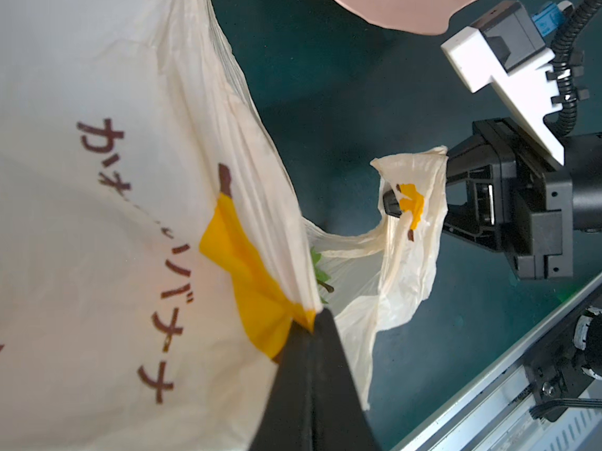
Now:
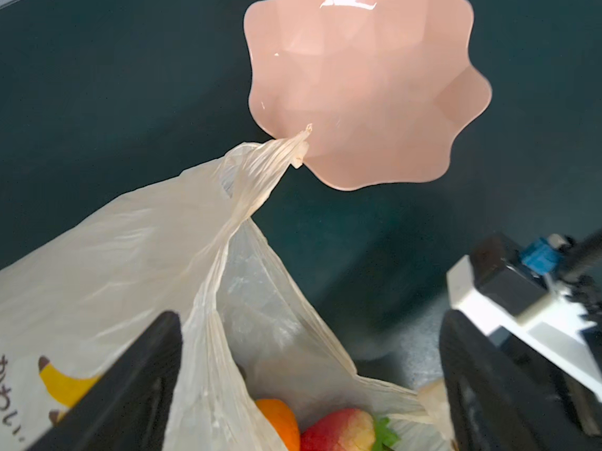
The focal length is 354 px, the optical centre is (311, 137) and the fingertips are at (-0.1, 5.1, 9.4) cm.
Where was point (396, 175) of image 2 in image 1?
[391, 22]
